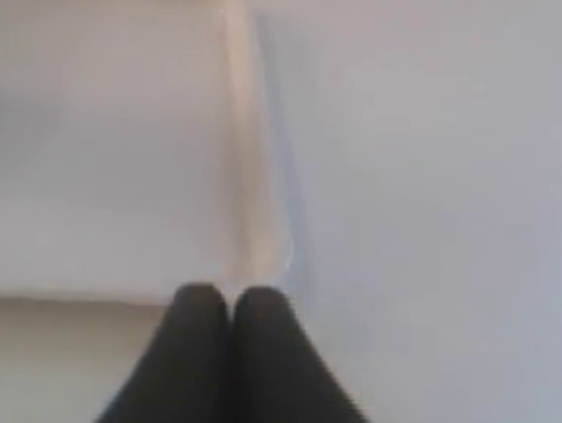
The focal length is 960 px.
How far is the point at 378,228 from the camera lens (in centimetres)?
40.6

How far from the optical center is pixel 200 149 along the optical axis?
16.75 inches

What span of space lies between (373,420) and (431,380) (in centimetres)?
3.0

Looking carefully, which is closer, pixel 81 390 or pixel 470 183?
pixel 81 390

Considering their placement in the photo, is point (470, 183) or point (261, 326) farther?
point (470, 183)

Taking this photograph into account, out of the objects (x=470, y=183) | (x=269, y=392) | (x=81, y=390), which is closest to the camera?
(x=269, y=392)

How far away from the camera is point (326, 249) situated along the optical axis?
0.390m

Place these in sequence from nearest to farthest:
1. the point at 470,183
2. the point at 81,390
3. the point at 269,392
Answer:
the point at 269,392, the point at 81,390, the point at 470,183

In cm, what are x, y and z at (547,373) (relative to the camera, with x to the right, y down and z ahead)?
(9.5, 5.7, 36.1)

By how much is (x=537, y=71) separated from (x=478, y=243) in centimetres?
15.7

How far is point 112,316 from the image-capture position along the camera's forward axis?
343mm

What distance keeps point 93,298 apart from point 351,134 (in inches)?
6.49

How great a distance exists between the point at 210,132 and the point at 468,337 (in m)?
0.147

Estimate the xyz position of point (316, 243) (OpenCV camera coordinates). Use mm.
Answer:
(14, 13, 392)

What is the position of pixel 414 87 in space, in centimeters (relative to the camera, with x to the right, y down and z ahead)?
(6.8, -6.4, 49.5)

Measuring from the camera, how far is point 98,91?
446 mm

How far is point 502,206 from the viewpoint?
0.430 metres

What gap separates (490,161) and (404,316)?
118mm

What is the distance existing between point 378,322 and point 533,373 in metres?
0.057

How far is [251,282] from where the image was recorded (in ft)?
1.205

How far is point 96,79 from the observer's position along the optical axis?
0.454 meters

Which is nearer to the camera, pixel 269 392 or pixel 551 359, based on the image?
pixel 269 392

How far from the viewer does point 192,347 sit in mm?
100
